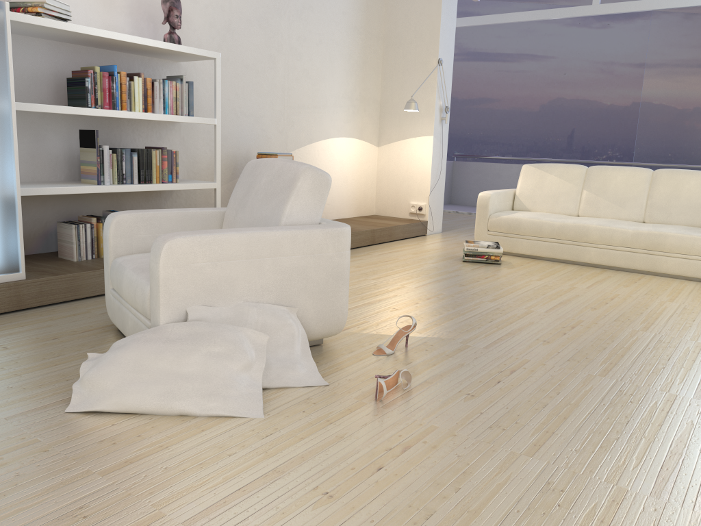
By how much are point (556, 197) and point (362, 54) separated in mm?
2537

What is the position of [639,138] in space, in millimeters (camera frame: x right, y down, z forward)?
(3691, -1586, 7747)

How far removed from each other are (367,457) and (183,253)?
40.6 inches

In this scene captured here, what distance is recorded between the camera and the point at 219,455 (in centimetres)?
182

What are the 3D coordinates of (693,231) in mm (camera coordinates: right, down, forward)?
(2743, -255, 4860)

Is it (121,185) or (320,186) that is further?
(121,185)

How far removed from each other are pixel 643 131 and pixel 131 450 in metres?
7.66

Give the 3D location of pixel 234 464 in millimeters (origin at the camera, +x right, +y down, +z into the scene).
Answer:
(-340, 590, 1777)

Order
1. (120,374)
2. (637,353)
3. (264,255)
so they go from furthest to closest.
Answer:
(637,353) > (264,255) > (120,374)

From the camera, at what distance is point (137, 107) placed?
3.97m

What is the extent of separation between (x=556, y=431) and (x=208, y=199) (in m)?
3.70

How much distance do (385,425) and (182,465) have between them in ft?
2.24

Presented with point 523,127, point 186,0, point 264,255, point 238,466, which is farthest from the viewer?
point 523,127

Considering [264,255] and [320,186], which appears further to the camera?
[320,186]

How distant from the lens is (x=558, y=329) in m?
3.30

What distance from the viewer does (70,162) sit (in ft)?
13.3

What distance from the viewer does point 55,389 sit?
2.25 metres

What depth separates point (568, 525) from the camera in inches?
61.0

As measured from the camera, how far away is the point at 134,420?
79.8 inches

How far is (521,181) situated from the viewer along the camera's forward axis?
6112 millimetres

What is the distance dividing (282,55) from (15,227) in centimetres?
313

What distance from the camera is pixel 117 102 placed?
3841mm

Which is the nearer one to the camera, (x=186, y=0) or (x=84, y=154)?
(x=84, y=154)
